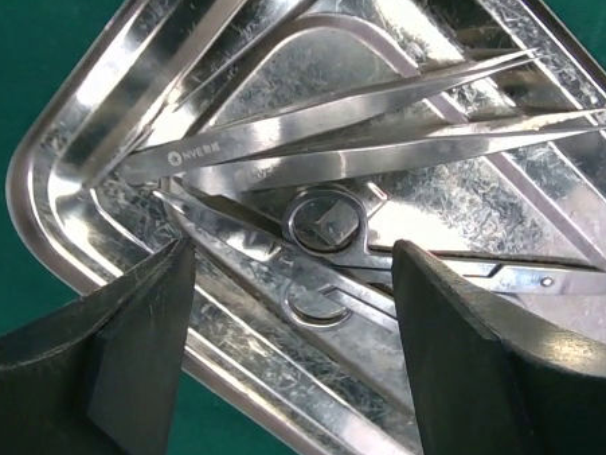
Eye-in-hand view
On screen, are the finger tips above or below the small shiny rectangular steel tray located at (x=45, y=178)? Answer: Below.
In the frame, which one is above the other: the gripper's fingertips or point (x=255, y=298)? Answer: The gripper's fingertips.
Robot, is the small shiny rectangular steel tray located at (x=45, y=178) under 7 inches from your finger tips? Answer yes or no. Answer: Yes.
